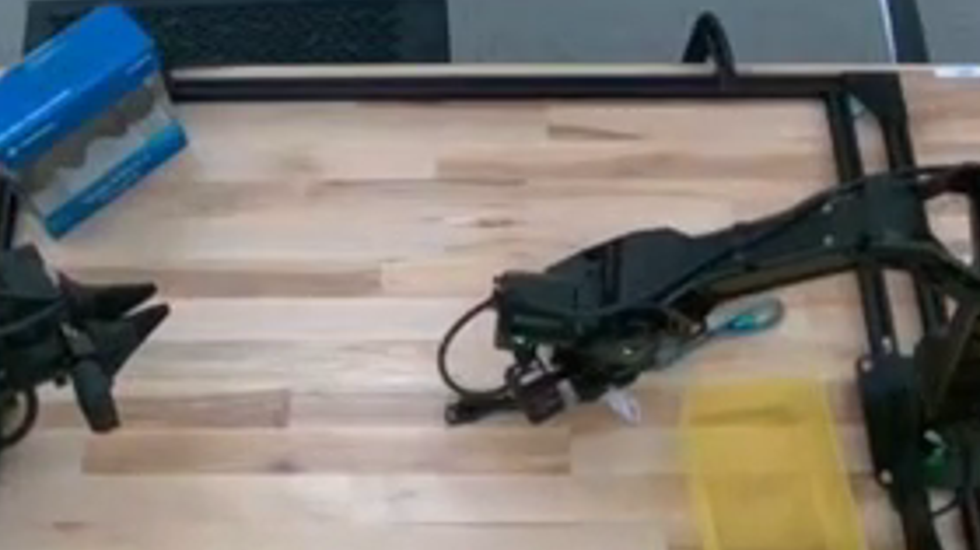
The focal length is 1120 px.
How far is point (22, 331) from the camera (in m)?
0.845
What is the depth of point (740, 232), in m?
0.766
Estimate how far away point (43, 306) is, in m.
0.843
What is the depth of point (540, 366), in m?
0.970
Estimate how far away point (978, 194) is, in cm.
71.0
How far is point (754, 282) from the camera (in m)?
0.766
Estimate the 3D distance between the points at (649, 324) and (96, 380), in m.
0.408
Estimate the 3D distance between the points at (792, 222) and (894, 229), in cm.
6.9
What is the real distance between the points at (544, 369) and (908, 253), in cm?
35.3
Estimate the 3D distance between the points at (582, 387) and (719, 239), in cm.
24.5
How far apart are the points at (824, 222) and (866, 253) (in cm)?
3.5
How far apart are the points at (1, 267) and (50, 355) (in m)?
0.080
